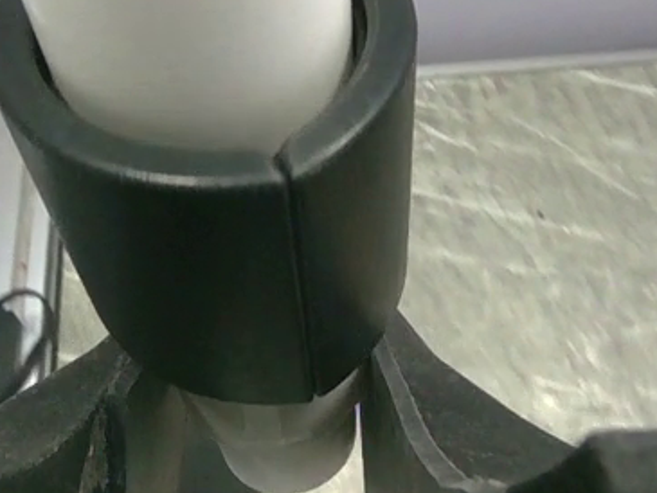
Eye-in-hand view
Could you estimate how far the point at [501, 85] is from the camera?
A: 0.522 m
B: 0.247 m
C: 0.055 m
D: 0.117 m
A: 0.522 m

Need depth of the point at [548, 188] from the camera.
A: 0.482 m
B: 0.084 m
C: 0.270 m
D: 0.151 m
A: 0.482 m

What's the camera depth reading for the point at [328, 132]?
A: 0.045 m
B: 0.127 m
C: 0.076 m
C: 0.076 m

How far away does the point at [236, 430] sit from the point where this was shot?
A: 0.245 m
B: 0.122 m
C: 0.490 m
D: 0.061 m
B: 0.122 m

